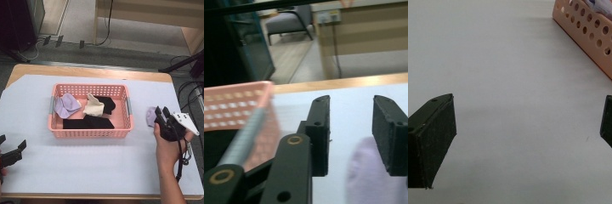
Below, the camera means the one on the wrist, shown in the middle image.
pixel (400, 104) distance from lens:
29 centimetres
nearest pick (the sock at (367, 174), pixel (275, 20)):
the sock at (367, 174)
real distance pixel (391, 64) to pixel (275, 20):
227 centimetres
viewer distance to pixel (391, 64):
194 centimetres
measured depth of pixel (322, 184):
21 centimetres
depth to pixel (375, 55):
222 centimetres
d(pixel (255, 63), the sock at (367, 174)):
177 centimetres
